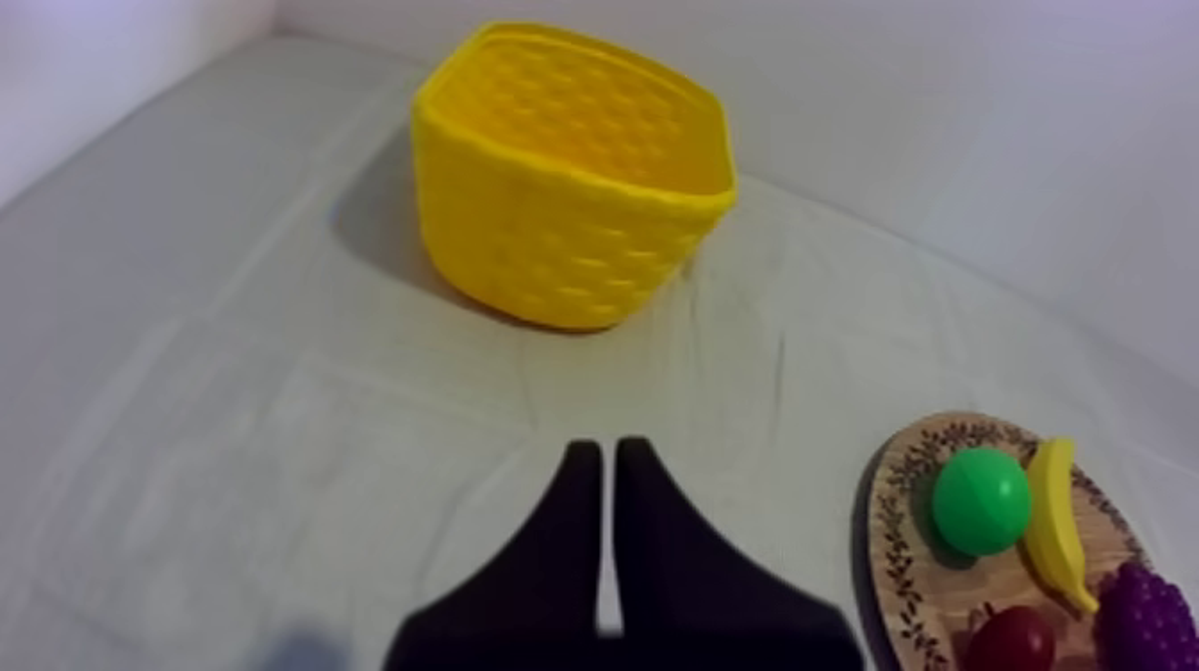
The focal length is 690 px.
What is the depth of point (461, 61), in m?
0.438
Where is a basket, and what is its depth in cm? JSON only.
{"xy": [571, 177], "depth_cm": 34.9}
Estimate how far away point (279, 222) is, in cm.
45.5
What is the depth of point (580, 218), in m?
0.368
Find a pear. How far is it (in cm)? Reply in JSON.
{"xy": [982, 502], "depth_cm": 36.1}
